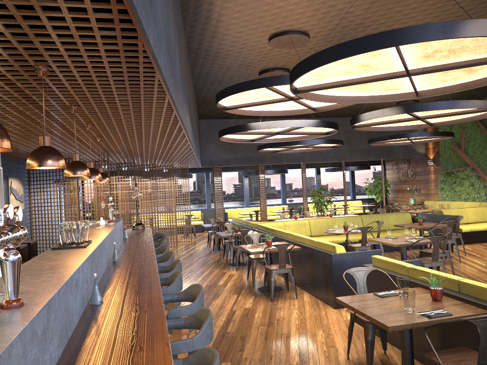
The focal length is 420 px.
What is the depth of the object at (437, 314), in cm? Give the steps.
Edges: (418, 313), (452, 314)
Real size ≈ 26.6 cm
Apparent size = √((452 - 418)² + (314 - 313)²) = 34 px
Distance = focal length × real size / apparent size = 420 × 26.6 / 34 = 328.6 cm
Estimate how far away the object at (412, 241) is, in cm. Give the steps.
Edges: (405, 241), (420, 240)
Real size ≈ 25.4 cm
Apparent size = √((420 - 405)² + (241 - 240)²) = 15 px
Distance = focal length × real size / apparent size = 420 × 25.4 / 15 = 711.2 cm
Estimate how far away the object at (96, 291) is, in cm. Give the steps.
Edges: (94, 273), (101, 304)
Real size ≈ 21.5 cm
Apparent size = √((101 - 94)² + (304 - 273)²) = 32 px
Distance = focal length × real size / apparent size = 420 × 21.5 / 32 = 282.2 cm
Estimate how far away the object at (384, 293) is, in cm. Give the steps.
Edges: (374, 294), (398, 292)
Real size ≈ 23.0 cm
Apparent size = √((398 - 374)² + (294 - 292)²) = 24 px
Distance = focal length × real size / apparent size = 420 × 23.0 / 24 = 402.5 cm
